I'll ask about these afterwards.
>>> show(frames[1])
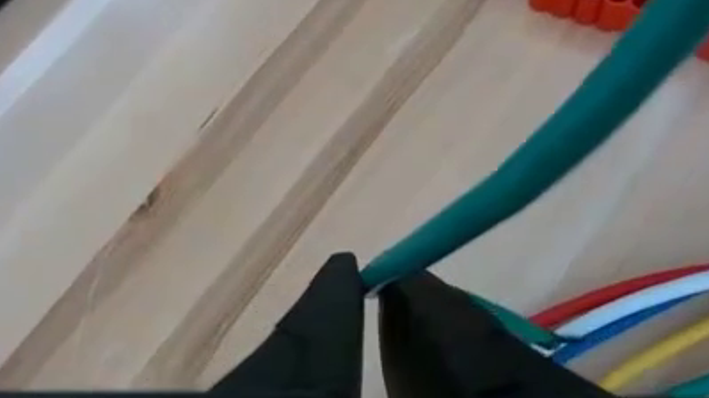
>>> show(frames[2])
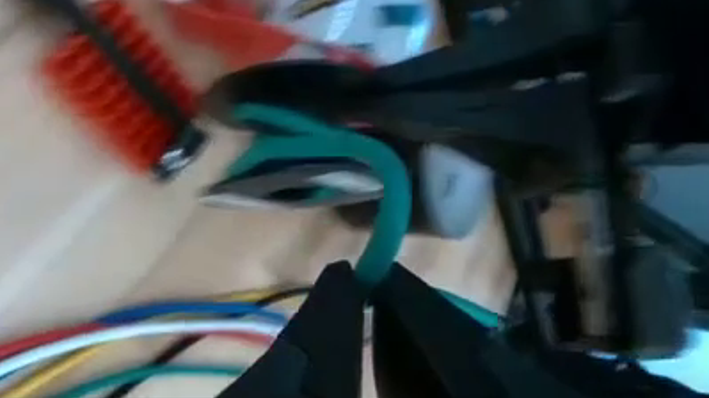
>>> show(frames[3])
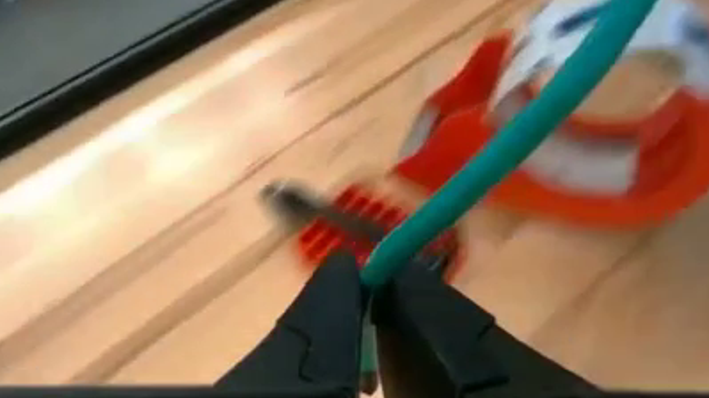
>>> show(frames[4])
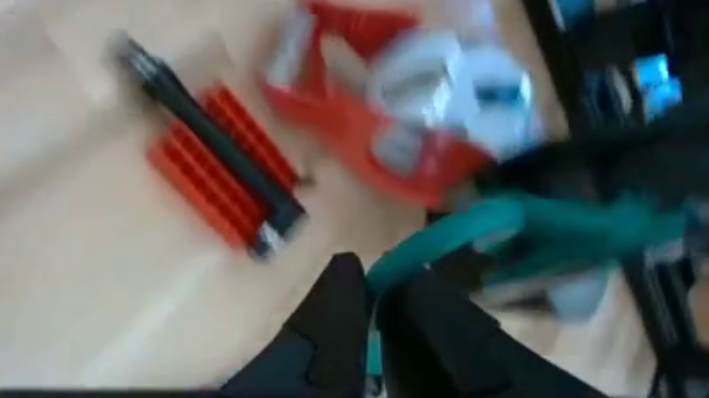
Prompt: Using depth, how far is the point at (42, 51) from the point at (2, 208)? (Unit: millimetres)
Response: 60

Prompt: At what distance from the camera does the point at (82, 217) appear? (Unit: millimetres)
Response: 210

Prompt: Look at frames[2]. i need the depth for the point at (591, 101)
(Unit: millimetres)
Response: 185

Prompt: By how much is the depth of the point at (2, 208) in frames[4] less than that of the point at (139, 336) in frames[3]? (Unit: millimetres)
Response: 61

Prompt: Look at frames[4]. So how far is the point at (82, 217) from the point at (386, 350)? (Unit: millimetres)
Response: 165

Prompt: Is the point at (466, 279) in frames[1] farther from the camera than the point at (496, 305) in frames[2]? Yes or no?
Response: No.

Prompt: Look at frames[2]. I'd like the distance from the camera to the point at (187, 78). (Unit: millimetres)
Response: 264

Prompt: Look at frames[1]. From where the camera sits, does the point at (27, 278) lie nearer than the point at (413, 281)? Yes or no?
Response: No.

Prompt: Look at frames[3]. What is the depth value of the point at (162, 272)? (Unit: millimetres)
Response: 275

